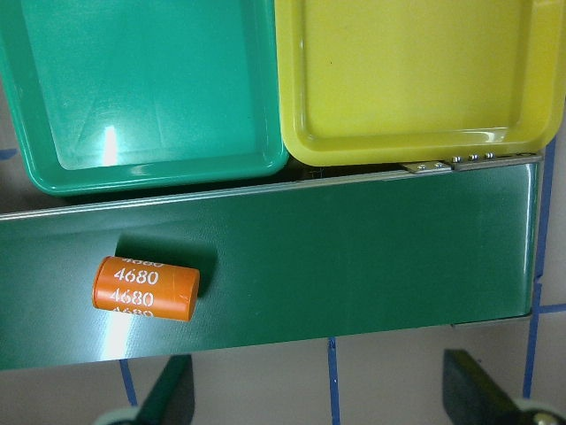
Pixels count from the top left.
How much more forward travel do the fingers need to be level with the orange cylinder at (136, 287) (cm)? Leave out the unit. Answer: 19
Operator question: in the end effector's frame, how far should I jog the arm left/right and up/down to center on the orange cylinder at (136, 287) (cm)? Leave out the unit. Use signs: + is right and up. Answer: [-14, -3]
